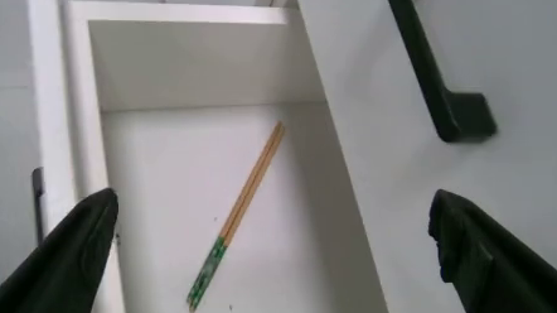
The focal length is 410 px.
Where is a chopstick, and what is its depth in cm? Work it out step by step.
Location: (258, 169)
Edge pixels: (189, 307), (283, 125)
Apparent size = sqrt((283 - 189)**2 + (307 - 125)**2) = 205 px
True size ~ 23.5 cm
Depth = focal length * true size / apparent size = 410 * 23.5 / 205 = 47.0 cm
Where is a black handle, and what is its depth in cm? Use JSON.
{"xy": [458, 109], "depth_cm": 18.6}
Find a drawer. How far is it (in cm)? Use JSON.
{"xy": [192, 73], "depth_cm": 41.3}
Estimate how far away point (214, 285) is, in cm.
42.7
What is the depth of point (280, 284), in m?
0.443
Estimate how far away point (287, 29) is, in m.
0.374
